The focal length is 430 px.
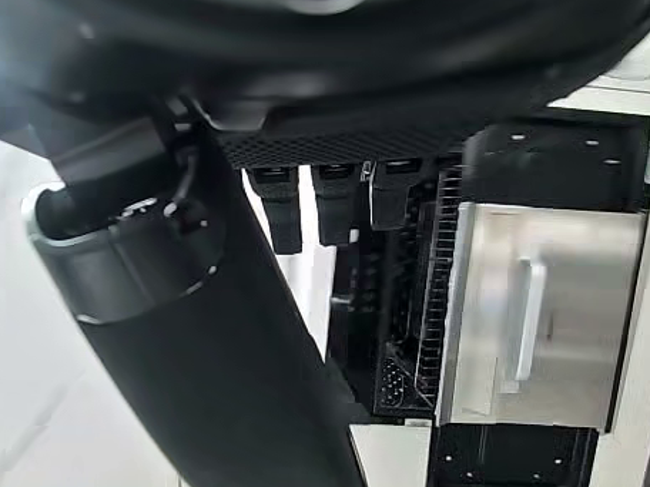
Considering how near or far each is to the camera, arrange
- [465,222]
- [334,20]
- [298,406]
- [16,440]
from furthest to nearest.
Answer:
1. [16,440]
2. [465,222]
3. [298,406]
4. [334,20]

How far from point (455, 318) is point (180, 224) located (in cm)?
50.6

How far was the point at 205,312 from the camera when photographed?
6.4cm

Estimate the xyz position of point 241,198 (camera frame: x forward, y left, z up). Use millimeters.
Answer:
(71, 14, 7)

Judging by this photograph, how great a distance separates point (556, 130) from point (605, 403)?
0.337 m

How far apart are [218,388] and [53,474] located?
4.087 feet

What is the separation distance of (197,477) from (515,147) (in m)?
0.543

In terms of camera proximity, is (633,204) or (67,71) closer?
(67,71)

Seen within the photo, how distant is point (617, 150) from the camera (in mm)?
548

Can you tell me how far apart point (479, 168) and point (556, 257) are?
137 mm

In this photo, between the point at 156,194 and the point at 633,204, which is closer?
the point at 156,194

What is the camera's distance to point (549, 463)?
55.5 cm

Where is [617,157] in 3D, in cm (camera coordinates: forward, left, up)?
(54.9, -33.8, 9.8)

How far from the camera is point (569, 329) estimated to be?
0.536 m

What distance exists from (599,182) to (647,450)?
0.629m

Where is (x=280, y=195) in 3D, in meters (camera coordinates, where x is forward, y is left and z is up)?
(0.146, 0.015, 0.016)

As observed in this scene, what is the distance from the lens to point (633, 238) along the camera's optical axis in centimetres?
54.4

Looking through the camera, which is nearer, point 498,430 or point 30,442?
point 498,430

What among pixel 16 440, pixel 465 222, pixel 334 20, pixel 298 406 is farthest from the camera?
pixel 16 440

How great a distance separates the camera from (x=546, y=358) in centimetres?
53.5

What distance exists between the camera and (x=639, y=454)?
85.1 cm

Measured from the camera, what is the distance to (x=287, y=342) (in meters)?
0.072

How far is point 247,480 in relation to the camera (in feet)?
0.242
